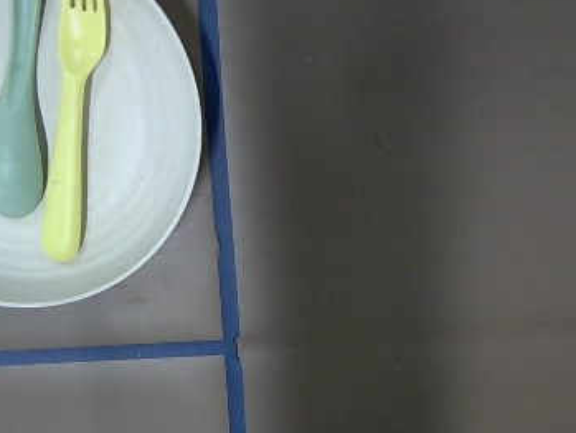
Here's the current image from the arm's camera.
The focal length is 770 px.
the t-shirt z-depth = no t-shirt visible
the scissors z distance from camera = no scissors visible
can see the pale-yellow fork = yes
